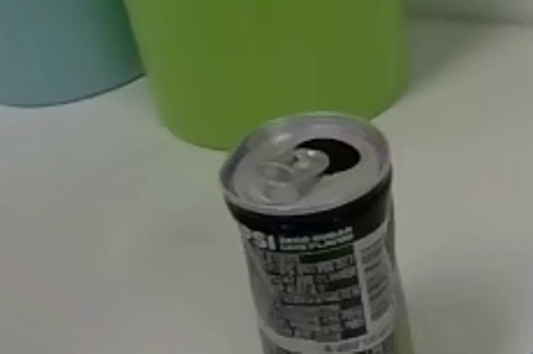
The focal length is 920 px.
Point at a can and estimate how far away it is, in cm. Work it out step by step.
Pixel: (316, 278)
Endpoints: (251, 294), (397, 270)
Size in pixels = √((397 − 251)² + (294 − 270)²) = 148 px
True size ≈ 4.6 cm
Distance from the camera = focal length × true size ÷ size in pixels = 920 × 4.6 ÷ 148 = 28.6 cm
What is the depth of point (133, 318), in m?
0.39
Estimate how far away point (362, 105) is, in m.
0.47
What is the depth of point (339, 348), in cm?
28.0
